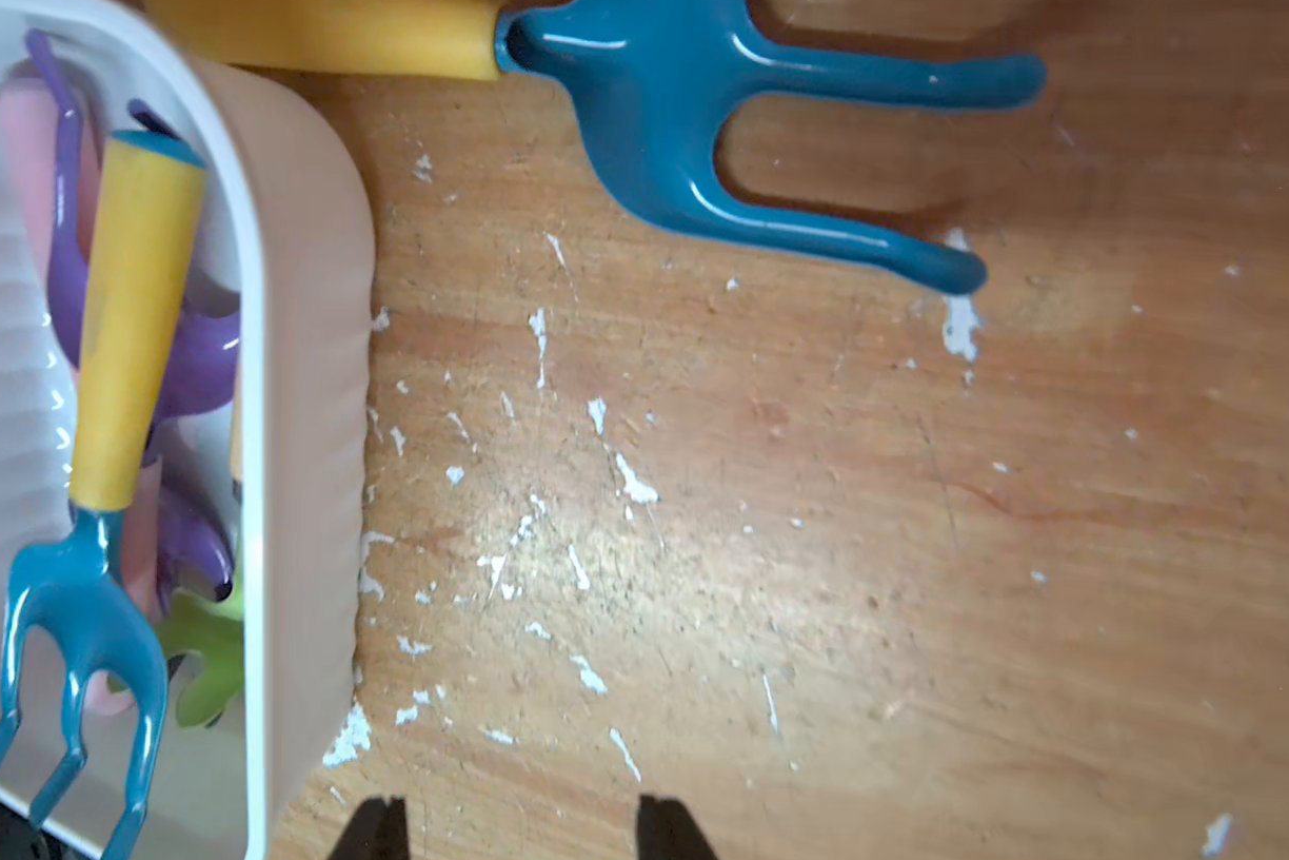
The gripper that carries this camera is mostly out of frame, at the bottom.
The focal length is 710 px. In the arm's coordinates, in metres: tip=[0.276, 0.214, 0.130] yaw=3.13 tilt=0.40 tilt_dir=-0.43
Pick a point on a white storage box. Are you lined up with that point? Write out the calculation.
White storage box: at (301, 316)
Where the gripper would land: (694, 516)
Error right in the picture: about -0.091 m
Error up in the picture: about 0.053 m
Picture right, in the arm's axes = (cos(yaw), sin(yaw)) = (cos(3.13), sin(3.13)) = (-1.000, 0.012)
Picture up, in the arm's axes = (-sin(yaw), cos(yaw)) = (-0.012, -1.000)
Move = error right * picture right + error up * picture up = -0.091 * (-1.000, 0.012) + 0.053 * (-0.012, -1.000) = (0.090, -0.054) m
New position = tip + move = (0.276, 0.214) + (0.090, -0.054) = (0.366, 0.160) m
Distance to move = sqrt(0.090^2 + (-0.054)^2) = 0.105 m
Lined up (within 0.02 m)? 0.105 >= 0.02, so no
